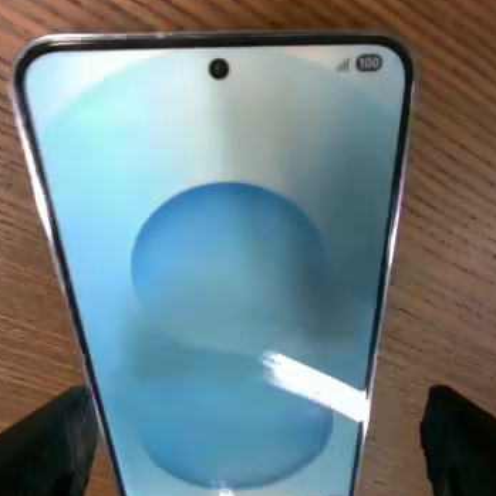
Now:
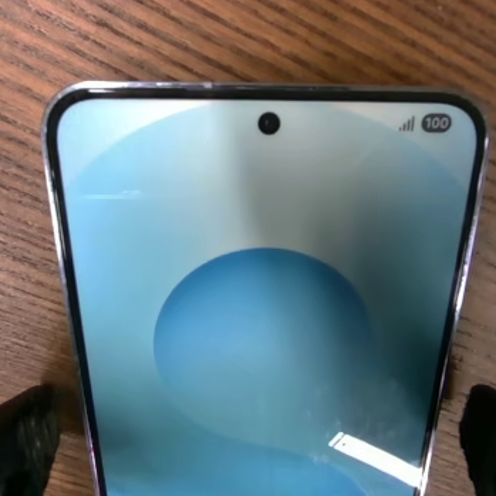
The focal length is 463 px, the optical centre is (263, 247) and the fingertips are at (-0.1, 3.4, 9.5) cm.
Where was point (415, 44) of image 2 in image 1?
out of view
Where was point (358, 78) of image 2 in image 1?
[297, 23]
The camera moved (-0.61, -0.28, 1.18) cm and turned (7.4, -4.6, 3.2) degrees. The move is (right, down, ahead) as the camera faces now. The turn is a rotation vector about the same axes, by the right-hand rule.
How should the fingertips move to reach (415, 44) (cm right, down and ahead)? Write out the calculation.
In image 1: out of view, so can't triangulate
Depth ≈ 7.6 cm
Right of the camera = (x − centre x) × depth / focal length = (415 − 263) × 7.6 / 463 = 2.5 cm
Down from the camera = (y − centre y) × depth / focal length = (44 − 247) × 7.6 / 463 = -3.3 cm
From the fingertips = (right, down, depth) − fingertips = (2.5, -3.3, 7.6) − (-0.1, 3.4, 9.5) = (2.6, -6.7, -1.9) cm
Between the fingers? no
